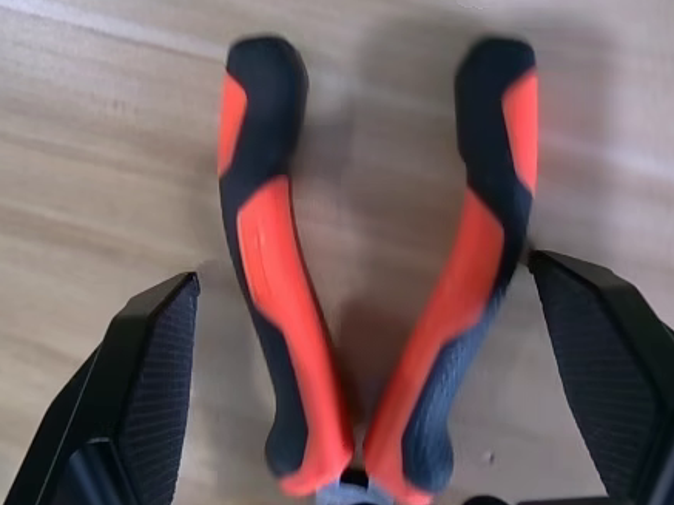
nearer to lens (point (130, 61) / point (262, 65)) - Point (262, 65)
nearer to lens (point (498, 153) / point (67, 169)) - Point (498, 153)
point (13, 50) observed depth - 14.5 cm
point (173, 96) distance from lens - 14.0 cm
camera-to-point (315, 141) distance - 13.6 cm
